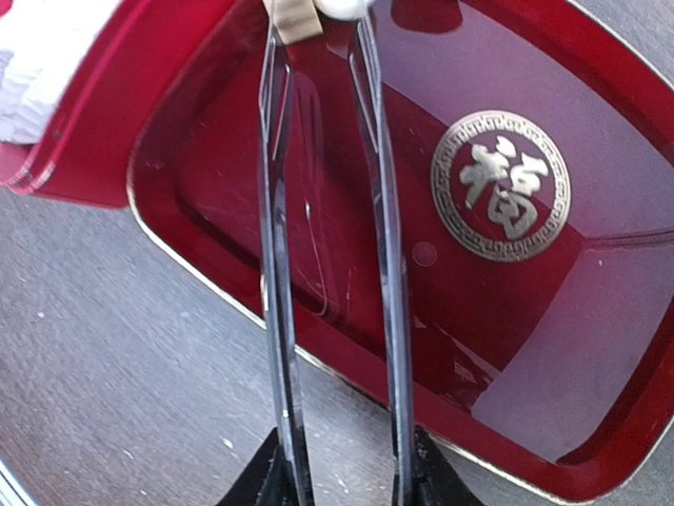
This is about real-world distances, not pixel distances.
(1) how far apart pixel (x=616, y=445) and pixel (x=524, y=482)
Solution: ~55 mm.
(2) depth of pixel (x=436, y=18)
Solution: ~122 mm.
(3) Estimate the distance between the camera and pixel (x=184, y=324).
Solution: ~131 mm.
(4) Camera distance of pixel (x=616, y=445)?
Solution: ~108 mm.
